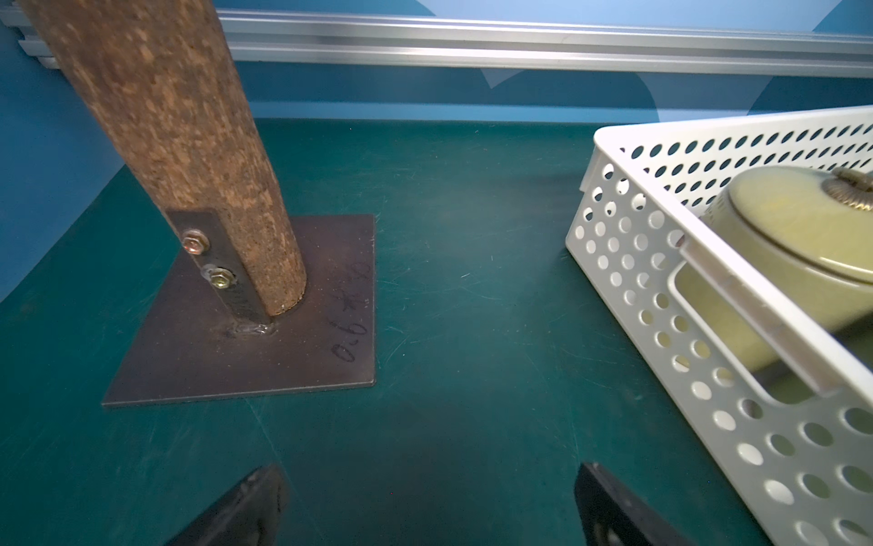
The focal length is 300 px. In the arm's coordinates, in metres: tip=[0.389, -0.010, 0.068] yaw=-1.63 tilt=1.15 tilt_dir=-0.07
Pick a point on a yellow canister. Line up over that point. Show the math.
Yellow canister: pixel (792, 217)
Going straight down, the gripper lands at: (426, 498)
Gap right in the image ~ 0.152 m
Gap up in the image ~ 0.085 m
Image right, in the arm's axes = (cos(yaw), sin(yaw)) = (cos(-1.63), sin(-1.63)) = (-0.059, -0.998)
Image up, in the arm's axes = (-sin(yaw), cos(yaw)) = (0.998, -0.059)
Move = gap right * image right + gap up * image up = 0.152 * (-0.059, -0.998) + 0.085 * (0.998, -0.059) = (0.076, -0.157) m
New position = tip + move = (0.389, -0.010) + (0.076, -0.157) = (0.465, -0.167) m
Length of the move = sqrt(0.076**2 + (-0.157)**2) = 0.174 m
Lined up before the move (within 0.02 m)? 0.174 >= 0.02, so no
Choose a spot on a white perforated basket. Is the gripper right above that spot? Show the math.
White perforated basket: pixel (768, 450)
Going straight down, the gripper lands at: (426, 498)
Gap right in the image ~ 0.140 m
Gap up in the image ~ 0.012 m
Image right, in the arm's axes = (cos(yaw), sin(yaw)) = (cos(-1.63), sin(-1.63)) = (-0.059, -0.998)
Image up, in the arm's axes = (-sin(yaw), cos(yaw)) = (0.998, -0.059)
Move = gap right * image right + gap up * image up = 0.140 * (-0.059, -0.998) + 0.012 * (0.998, -0.059) = (0.004, -0.140) m
New position = tip + move = (0.389, -0.010) + (0.004, -0.140) = (0.393, -0.150) m
Length of the move = sqrt(0.004**2 + (-0.140)**2) = 0.140 m
Lined up (within 0.02 m)? 0.140 >= 0.02, so no
